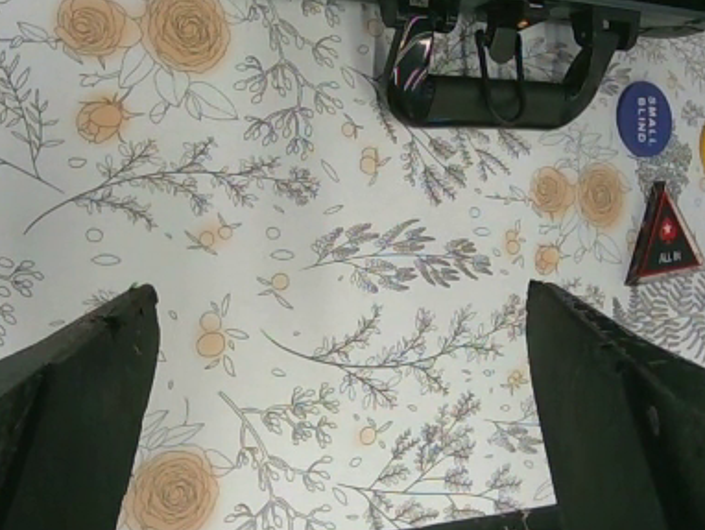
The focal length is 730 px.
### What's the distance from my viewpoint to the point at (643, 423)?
3.6 inches.

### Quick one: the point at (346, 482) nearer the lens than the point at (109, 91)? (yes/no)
No.

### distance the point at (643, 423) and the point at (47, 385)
3.0 inches.

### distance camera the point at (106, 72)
11.6 inches.

